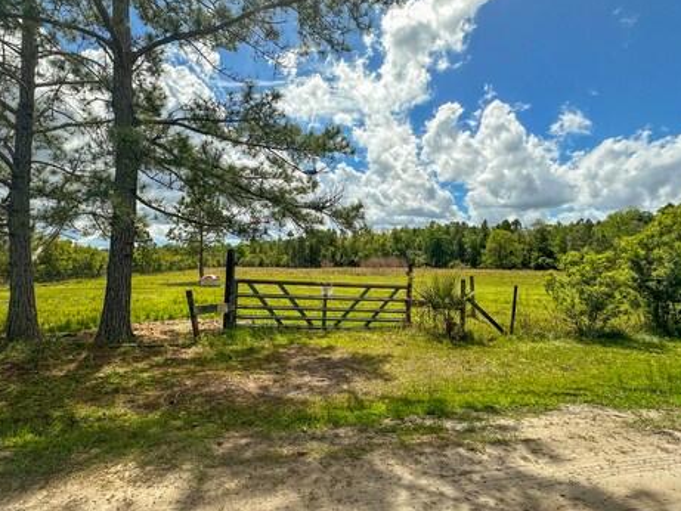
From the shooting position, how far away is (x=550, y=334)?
10.7 m

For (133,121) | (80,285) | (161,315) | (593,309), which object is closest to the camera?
(133,121)

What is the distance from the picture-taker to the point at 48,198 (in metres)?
5.94

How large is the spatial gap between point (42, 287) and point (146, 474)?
37122mm

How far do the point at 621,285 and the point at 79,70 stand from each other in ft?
48.9

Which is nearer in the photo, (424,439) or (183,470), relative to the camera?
(183,470)

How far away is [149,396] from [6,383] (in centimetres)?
246

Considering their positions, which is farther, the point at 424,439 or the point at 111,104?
the point at 111,104

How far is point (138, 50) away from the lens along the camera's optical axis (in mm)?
7551

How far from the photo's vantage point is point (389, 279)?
3790cm

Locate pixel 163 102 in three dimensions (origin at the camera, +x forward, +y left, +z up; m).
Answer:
(8.65, 4.20, 3.60)

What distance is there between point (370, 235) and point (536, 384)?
4524 millimetres

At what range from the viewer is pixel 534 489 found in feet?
10.5

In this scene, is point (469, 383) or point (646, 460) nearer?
point (646, 460)

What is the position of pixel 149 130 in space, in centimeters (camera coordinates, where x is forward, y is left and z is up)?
(781, 408, 266)

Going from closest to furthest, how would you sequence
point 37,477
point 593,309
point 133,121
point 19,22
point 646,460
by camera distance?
1. point 37,477
2. point 646,460
3. point 19,22
4. point 133,121
5. point 593,309

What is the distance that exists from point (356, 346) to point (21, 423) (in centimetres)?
632

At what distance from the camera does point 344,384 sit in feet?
19.9

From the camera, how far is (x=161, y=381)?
227 inches

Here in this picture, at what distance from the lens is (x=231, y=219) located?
8.18 m

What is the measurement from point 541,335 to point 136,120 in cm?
1128

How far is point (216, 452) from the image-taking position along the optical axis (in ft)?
11.9

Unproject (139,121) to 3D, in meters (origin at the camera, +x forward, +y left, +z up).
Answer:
(7.53, 4.16, 2.75)
